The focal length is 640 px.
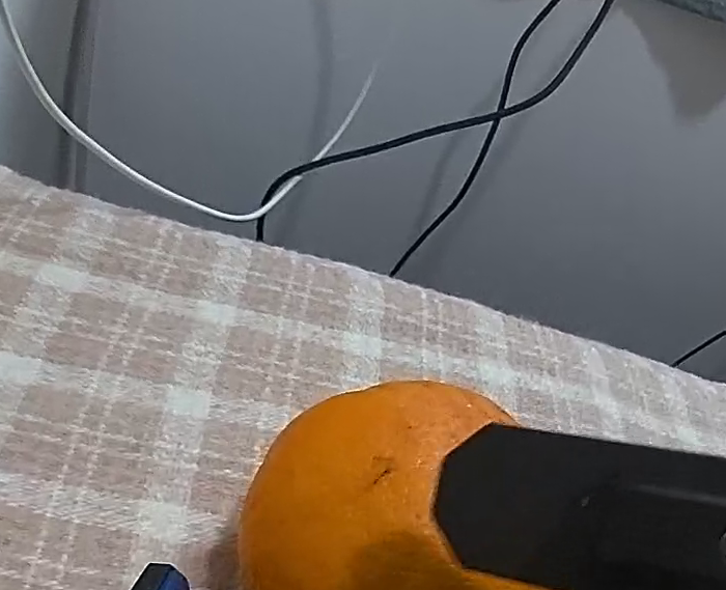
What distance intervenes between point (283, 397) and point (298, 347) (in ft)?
0.071

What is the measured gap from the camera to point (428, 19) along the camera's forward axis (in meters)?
0.331

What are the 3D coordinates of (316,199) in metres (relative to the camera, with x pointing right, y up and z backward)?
(-0.029, 0.061, -0.400)

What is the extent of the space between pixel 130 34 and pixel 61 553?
30.2 centimetres

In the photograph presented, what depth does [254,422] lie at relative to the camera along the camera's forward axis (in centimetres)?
16.7

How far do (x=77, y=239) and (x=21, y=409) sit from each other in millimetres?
72

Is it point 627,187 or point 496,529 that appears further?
point 627,187

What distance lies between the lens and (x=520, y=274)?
1.433 ft

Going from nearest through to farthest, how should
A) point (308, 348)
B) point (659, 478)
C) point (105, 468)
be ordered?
point (659, 478)
point (105, 468)
point (308, 348)

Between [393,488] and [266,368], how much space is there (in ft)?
0.297

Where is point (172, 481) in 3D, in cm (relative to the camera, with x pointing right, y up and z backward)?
(-4.6, -4.4, -14.5)

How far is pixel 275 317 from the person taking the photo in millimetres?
202

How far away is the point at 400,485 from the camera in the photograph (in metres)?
0.101

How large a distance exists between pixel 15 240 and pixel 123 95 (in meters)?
0.195

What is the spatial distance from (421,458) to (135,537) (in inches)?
2.80

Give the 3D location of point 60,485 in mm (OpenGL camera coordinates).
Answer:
(-71, -42, -132)

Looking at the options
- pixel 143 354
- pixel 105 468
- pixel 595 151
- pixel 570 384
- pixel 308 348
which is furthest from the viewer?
pixel 595 151

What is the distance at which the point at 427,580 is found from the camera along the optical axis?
91 mm

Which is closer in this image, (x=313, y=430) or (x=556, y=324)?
(x=313, y=430)

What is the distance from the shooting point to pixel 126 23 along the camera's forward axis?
32.6cm

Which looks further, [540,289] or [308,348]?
[540,289]

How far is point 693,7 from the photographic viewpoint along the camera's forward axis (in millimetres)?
305

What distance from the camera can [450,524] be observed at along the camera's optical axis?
0.075m
